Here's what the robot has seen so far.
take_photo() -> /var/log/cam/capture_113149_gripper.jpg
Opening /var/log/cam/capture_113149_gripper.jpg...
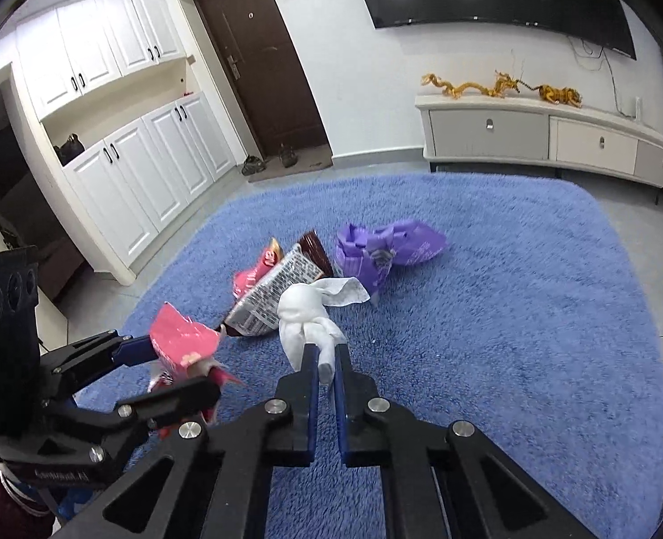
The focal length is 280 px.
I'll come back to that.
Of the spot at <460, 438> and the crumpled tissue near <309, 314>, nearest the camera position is the spot at <460, 438>.
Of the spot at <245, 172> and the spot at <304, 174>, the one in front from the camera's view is the spot at <304, 174>.
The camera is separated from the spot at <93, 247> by 4.4 ft.
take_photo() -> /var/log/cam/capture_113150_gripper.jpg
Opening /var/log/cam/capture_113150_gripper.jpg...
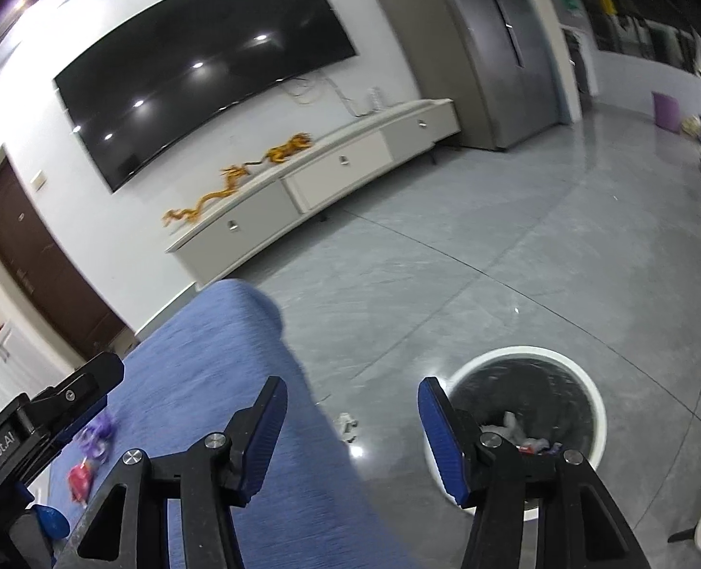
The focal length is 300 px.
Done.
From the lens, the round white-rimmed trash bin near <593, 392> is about 0.9 ft away.
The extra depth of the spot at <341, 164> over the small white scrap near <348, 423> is 2.5 ft.
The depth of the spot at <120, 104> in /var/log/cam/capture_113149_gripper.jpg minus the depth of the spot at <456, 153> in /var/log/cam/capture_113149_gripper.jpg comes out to 0.9 ft.
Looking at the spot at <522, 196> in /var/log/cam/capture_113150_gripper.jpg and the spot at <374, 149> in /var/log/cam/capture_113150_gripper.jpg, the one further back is the spot at <374, 149> in /var/log/cam/capture_113150_gripper.jpg.
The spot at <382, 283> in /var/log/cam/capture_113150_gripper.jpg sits 3.4 ft from the camera.
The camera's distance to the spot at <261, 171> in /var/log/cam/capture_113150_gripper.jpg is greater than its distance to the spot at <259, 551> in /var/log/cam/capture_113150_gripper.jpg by 4.3 ft.
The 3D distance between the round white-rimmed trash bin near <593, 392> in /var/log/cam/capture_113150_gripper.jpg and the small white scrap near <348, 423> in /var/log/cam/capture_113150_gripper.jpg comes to 1.9 ft.
